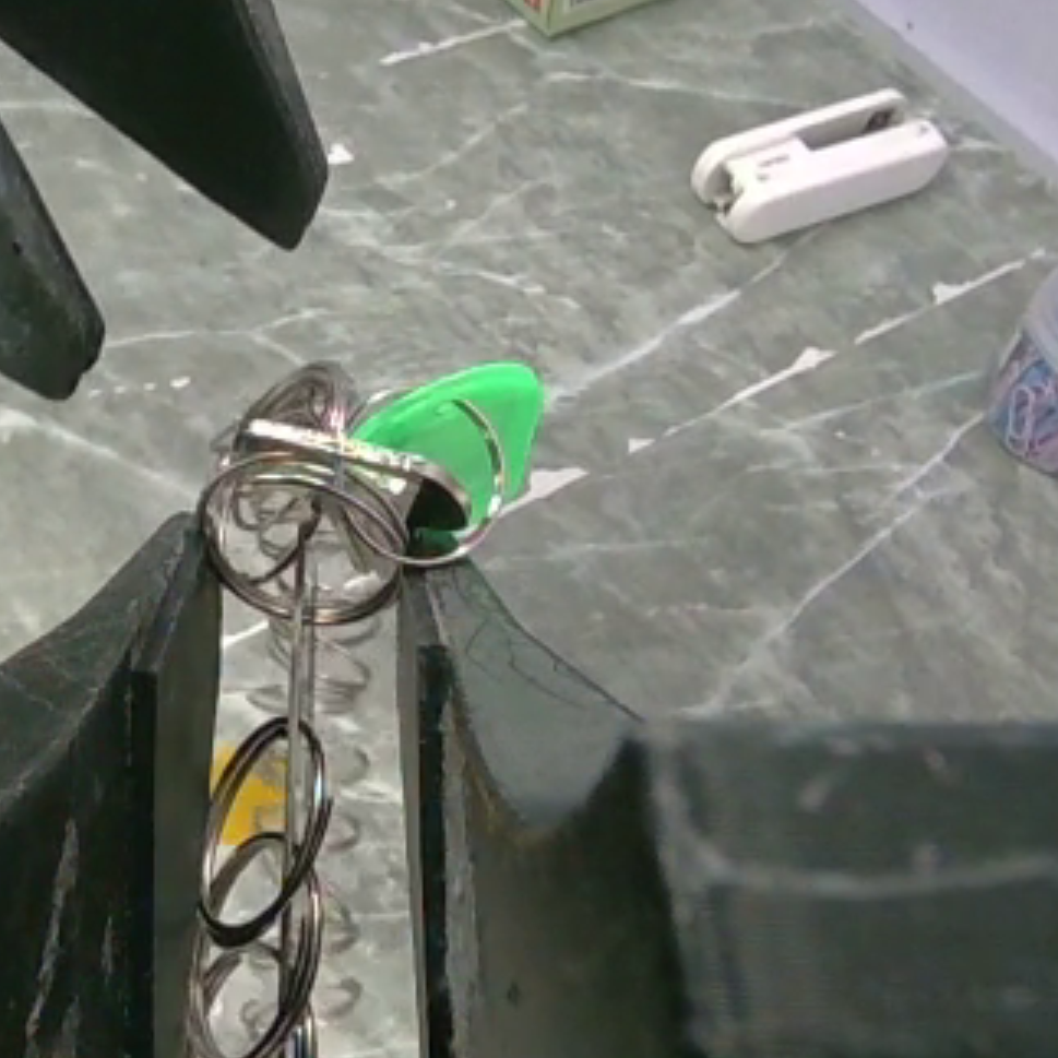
- The green key is where the white stapler needs to go. Does it have to move closer to the camera or farther from the camera?
[1] farther
[2] closer
- [2]
- Quick one: the white stapler narrower than 2.9 cm?
[1] No
[2] Yes
- [1]
- To drag the green key across to the white stapler, does it go up or down in the image?
[1] down
[2] up
- [2]
- The green key doesn't move. Which way, right or left, does the white stapler need to travel in the image to reach it?
[1] left
[2] right
- [1]
